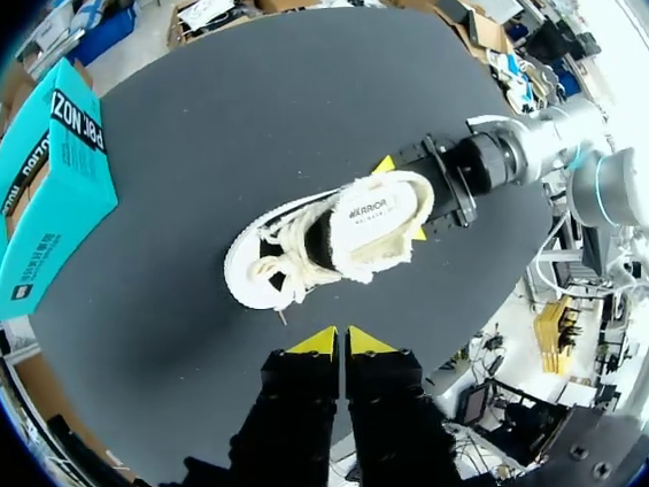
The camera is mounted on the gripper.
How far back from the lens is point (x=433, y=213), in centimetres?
approximately 31.0 cm
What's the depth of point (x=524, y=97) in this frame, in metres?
approximately 0.710 m
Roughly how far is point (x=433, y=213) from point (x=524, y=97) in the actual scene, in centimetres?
approximately 112.7 cm
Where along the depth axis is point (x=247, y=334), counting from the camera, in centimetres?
approximately 27.2 cm
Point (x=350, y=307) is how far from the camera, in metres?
approximately 0.301 m
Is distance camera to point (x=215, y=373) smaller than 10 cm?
no
